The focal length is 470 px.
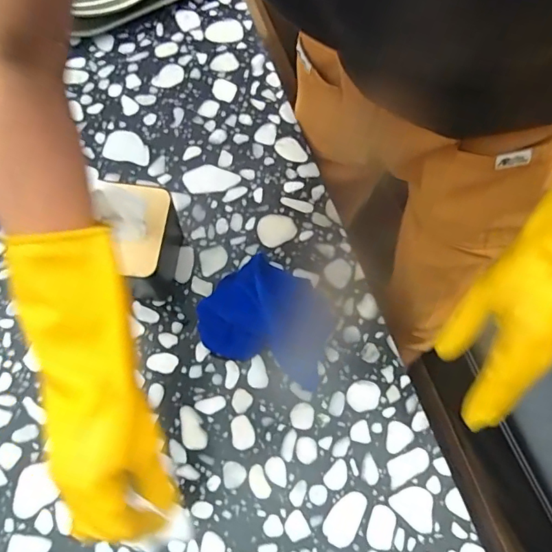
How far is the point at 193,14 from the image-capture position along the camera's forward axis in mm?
735

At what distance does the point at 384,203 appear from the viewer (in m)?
0.926

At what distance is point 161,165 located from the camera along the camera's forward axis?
642mm

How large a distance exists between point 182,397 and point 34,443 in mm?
170

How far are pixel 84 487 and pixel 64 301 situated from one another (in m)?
0.124

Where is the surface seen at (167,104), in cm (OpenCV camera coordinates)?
(-15.2, -23.3, 67.6)

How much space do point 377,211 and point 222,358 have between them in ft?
1.683

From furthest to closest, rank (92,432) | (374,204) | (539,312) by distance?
(374,204), (539,312), (92,432)

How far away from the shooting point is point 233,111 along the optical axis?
672 mm

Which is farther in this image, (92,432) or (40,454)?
(40,454)

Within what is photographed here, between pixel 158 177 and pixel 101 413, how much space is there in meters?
0.394

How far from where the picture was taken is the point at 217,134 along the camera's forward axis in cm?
65.8

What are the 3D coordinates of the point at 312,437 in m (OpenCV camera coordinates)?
(0.039, 0.183, 0.506)

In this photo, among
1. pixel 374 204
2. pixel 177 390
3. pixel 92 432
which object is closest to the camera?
pixel 92 432

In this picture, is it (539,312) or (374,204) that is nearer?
(539,312)

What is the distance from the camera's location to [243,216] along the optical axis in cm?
61.4

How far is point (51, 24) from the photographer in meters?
0.289

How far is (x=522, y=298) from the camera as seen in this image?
37.2 centimetres

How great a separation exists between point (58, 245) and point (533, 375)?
0.390m

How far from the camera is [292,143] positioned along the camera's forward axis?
0.656m

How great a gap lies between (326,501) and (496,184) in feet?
1.256

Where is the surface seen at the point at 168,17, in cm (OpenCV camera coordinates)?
(-15.9, -37.2, 72.7)
